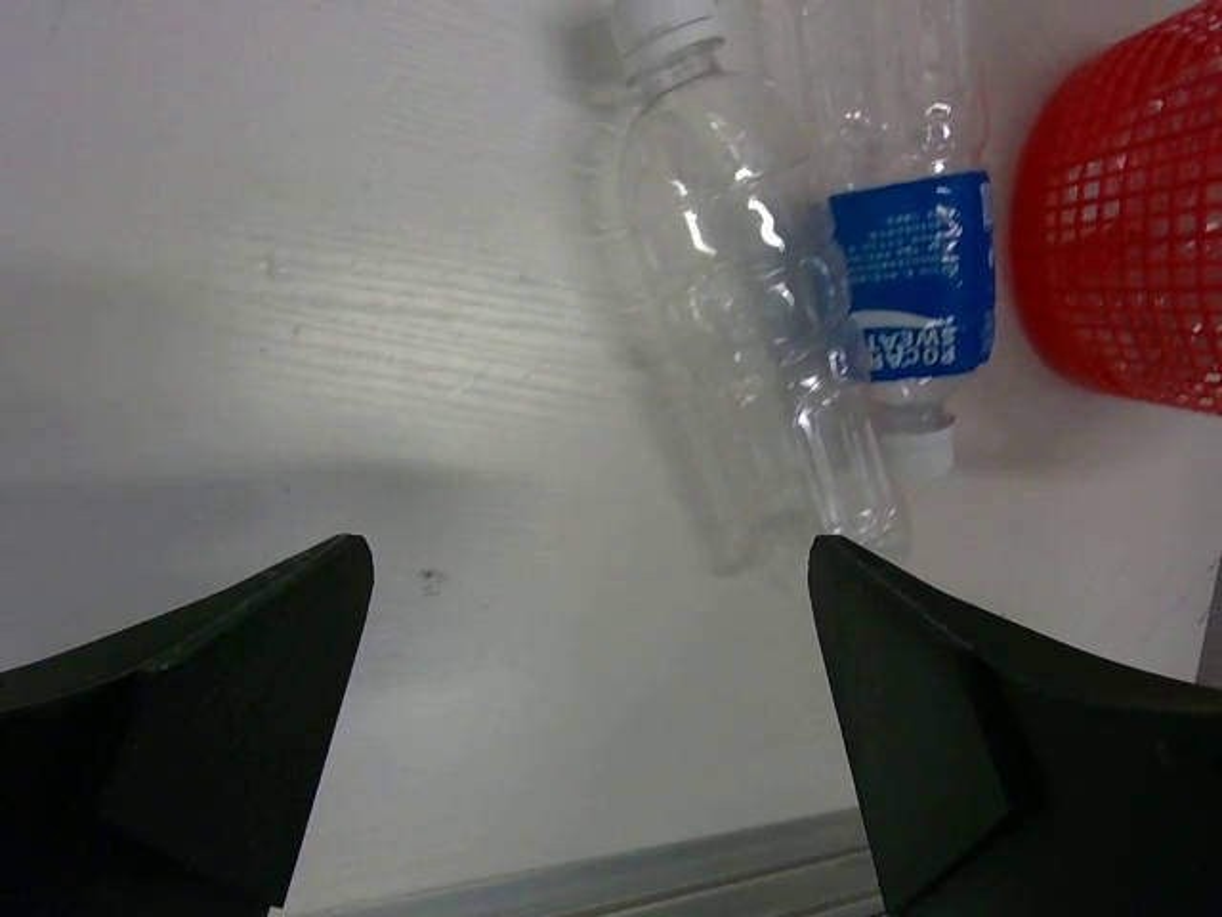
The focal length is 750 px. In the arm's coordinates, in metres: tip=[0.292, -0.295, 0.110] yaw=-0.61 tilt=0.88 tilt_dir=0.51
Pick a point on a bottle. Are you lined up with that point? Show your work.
Bottle: at (728, 220)
Where the gripper would land, going straight down: (444, 485)
Gap right in the picture ≈ 0.108 m
Gap up in the picture ≈ 0.093 m
Picture right, in the arm's axes = (cos(yaw), sin(yaw)) = (cos(-0.61), sin(-0.61)) = (0.820, -0.573)
Picture up, in the arm's axes = (-sin(yaw), cos(yaw)) = (0.573, 0.820)
Move = gap right × picture right + gap up × picture up = 0.108 × (0.820, -0.573) + 0.093 × (0.573, 0.820) = (0.142, 0.014) m
Goal = tip + move = (0.292, -0.295) + (0.142, 0.014) = (0.434, -0.281) m
Distance to move = √(0.142² + 0.014²) = 0.143 m
Lined up (within 0.02 m)? 0.143 ≥ 0.02, so no
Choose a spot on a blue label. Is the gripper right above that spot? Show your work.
Blue label: at (919, 237)
Where the gripper would land, going straight down: (444, 485)
Gap right in the picture ≈ 0.150 m
Gap up in the picture ≈ 0.082 m
Picture right, in the arm's axes = (cos(yaw), sin(yaw)) = (cos(-0.61), sin(-0.61)) = (0.820, -0.573)
Picture up, in the arm's axes = (-sin(yaw), cos(yaw)) = (0.573, 0.820)
Move = gap right × picture right + gap up × picture up = 0.150 × (0.820, -0.573) + 0.082 × (0.573, 0.820) = (0.170, -0.019) m
Goal = tip + move = (0.292, -0.295) + (0.170, -0.019) = (0.462, -0.314) m
Distance to move = √(0.170² + (-0.019)²) = 0.171 m
Lined up (within 0.02 m)? 0.171 ≥ 0.02, so no
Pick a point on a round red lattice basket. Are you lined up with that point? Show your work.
Round red lattice basket: at (1117, 195)
Where the gripper would land, going straight down: (444, 485)
Gap right in the picture ≈ 0.268 m
Gap up in the picture ≈ 0.108 m
Picture right, in the arm's axes = (cos(yaw), sin(yaw)) = (cos(-0.61), sin(-0.61)) = (0.820, -0.573)
Picture up, in the arm's axes = (-sin(yaw), cos(yaw)) = (0.573, 0.820)
Move = gap right × picture right + gap up × picture up = 0.268 × (0.820, -0.573) + 0.108 × (0.573, 0.820) = (0.282, -0.065) m
Goal = tip + move = (0.292, -0.295) + (0.282, -0.065) = (0.574, -0.360) m
Distance to move = √(0.282² + (-0.065)²) = 0.289 m
Lined up (within 0.02 m)? 0.289 ≥ 0.02, so no
